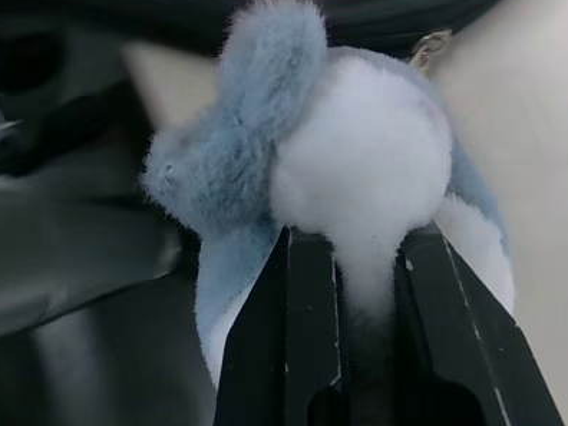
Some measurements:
Estimate the distance from the camera to the small blue-and-white plush charm located at x=356, y=144. Report lengths in meters. -> 0.079
Can you tell me whether point x=372, y=323 or point x=71, y=260 is closer to the camera? -> point x=372, y=323
How far into the scene is point x=362, y=322, counting from the camera (meters)? -> 0.079
For this image, determine the depth of point x=234, y=233. Report lengths in meters. -> 0.091
Tell me the distance from the viewpoint to point x=344, y=178. Report lengths in meters. -> 0.079
In three-dimensional space, how far apart are point x=362, y=322 and the small blue-and-white plush charm located at x=356, y=144 (meters)? -> 0.025
What's the straight distance from point x=340, y=210 over to point x=372, y=323 (meters)? -> 0.016
Range to point x=230, y=53 (meters)? -> 0.082
